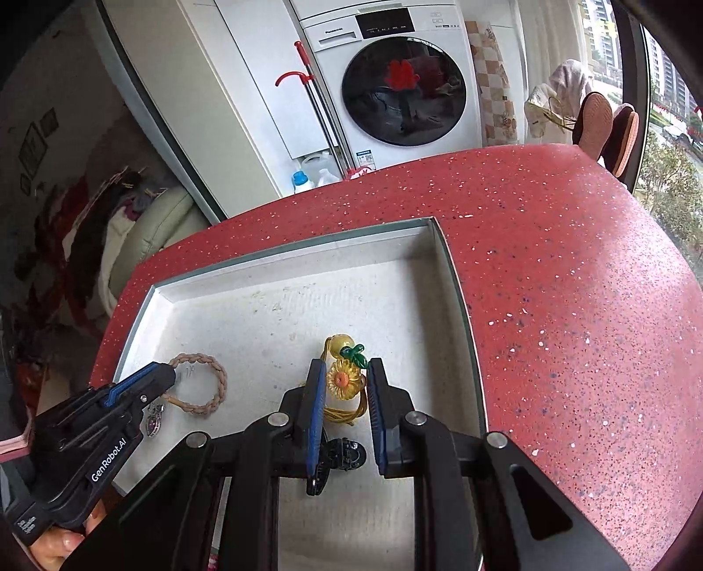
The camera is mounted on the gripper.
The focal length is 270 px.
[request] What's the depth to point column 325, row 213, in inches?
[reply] Somewhere near 10.8 inches.
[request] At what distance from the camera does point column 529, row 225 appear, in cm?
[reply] Looks like 18.4 centimeters.
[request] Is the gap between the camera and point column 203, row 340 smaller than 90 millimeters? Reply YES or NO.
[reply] NO.
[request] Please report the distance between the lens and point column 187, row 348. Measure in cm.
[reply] Roughly 21.6 centimeters from the viewpoint.
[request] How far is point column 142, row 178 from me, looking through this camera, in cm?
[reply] Maybe 88.5 centimeters.
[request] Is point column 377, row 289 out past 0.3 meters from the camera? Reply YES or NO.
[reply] NO.
